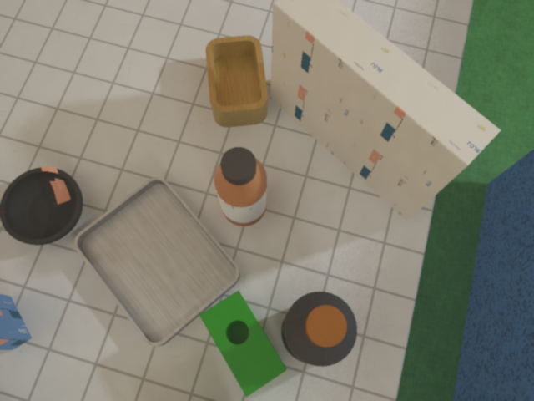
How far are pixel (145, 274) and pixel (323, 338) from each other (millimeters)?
214
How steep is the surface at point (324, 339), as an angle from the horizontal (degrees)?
0
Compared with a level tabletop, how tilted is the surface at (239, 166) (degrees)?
0
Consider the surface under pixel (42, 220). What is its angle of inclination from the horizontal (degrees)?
0
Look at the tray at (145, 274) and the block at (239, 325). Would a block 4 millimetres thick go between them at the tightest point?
Yes
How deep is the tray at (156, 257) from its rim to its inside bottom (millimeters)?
13
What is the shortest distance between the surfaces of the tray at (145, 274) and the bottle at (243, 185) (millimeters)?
24
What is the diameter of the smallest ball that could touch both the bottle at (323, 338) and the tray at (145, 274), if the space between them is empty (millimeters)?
58
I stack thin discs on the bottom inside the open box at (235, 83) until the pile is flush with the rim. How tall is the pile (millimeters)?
30
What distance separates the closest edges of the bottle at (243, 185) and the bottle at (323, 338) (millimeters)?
94
